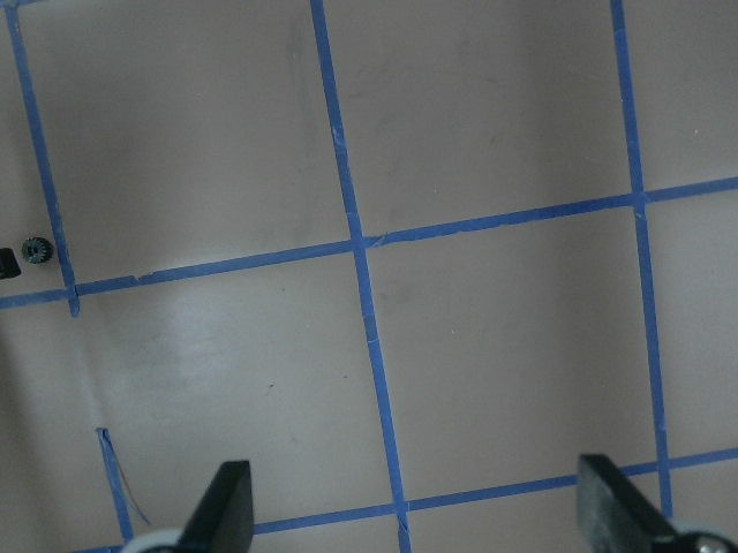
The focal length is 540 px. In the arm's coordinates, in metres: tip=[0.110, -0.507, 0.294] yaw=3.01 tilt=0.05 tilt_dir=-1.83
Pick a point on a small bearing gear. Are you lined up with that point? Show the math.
Small bearing gear: at (37, 250)
Going straight down, the gripper lands at: (384, 323)
Error right in the picture ≈ -0.287 m
Error up in the picture ≈ 0.071 m
Picture right, in the arm's axes = (cos(yaw), sin(yaw)) = (cos(3.01), sin(3.01)) = (-0.991, 0.131)
Picture up, in the arm's axes = (-sin(yaw), cos(yaw)) = (-0.131, -0.991)
Move = error right × picture right + error up × picture up = -0.287 × (-0.991, 0.131) + 0.071 × (-0.131, -0.991) = (0.275, -0.108) m
Goal = tip + move = (0.110, -0.507) + (0.275, -0.108) = (0.385, -0.615) m
Length of the move = √(0.275² + (-0.108)²) = 0.295 m
Lined up (within 0.02 m)? 0.295 ≥ 0.02, so no
